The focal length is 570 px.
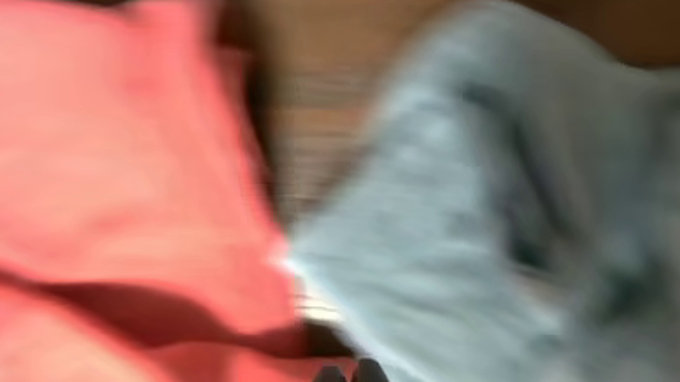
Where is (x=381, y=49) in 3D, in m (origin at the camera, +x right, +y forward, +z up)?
(0.012, 0.162, 0.040)

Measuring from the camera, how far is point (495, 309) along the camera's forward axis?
16.0 centimetres

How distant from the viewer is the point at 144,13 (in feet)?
0.57

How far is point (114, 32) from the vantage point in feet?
0.59

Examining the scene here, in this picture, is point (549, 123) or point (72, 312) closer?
point (549, 123)

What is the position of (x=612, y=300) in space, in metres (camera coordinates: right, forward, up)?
(0.073, 0.151, -0.029)

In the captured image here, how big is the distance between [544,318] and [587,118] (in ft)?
0.18

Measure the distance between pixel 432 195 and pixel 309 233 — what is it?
39 mm

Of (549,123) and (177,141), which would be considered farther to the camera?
(177,141)

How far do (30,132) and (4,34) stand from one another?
0.03 metres

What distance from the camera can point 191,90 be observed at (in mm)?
176

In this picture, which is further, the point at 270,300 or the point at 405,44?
the point at 270,300

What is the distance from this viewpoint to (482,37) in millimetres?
150

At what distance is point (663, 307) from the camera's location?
0.488 feet

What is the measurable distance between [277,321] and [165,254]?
0.142 feet

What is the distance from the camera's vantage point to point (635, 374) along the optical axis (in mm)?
152

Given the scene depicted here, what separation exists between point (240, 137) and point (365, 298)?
62 mm

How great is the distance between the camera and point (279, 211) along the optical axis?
0.18m

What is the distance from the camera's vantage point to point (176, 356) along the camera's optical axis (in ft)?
0.62

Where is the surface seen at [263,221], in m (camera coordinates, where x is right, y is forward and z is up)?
(-0.024, 0.179, -0.010)
